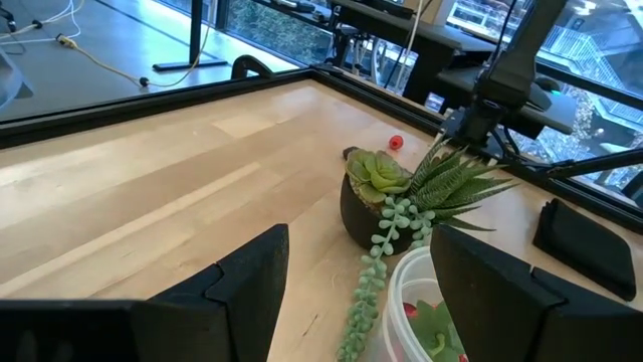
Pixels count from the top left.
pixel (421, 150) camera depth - 578 mm
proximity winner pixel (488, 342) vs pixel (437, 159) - Pixel (488, 342)
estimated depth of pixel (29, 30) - 2627 mm
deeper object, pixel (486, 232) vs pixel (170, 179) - Pixel (486, 232)
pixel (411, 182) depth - 290 mm
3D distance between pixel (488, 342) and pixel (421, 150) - 531 mm
